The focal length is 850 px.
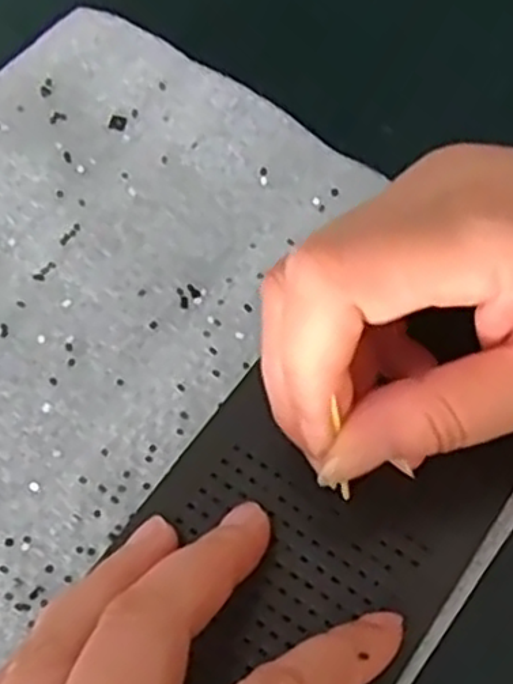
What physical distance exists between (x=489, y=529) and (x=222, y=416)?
81 mm

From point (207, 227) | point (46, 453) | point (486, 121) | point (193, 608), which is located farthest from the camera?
point (486, 121)

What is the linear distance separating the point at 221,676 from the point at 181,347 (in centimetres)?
9.7

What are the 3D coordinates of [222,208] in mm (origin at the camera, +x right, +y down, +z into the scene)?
(-11, -43, 282)

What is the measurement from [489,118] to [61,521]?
25.7 cm

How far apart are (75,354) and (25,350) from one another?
0.048ft

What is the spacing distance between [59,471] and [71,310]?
51 mm

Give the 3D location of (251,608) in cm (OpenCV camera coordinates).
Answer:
(-0.1, 6.9, 21.6)

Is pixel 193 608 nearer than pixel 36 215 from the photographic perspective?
Yes

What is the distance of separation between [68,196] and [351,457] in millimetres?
141

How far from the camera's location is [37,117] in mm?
302

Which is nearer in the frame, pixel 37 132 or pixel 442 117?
pixel 37 132

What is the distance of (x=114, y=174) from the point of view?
0.29 meters

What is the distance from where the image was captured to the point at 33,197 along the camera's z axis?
0.939 ft

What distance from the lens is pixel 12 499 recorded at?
0.784 feet

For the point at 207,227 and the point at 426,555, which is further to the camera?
the point at 207,227

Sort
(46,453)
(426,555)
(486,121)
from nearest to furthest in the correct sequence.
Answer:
(426,555) < (46,453) < (486,121)

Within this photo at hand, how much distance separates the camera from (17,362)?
0.26m

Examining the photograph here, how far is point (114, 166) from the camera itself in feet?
0.95

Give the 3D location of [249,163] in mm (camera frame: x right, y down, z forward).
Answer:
(-2, -59, 288)

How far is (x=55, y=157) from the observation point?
0.29 meters

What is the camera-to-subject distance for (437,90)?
0.38 metres

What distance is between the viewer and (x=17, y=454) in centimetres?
24.5
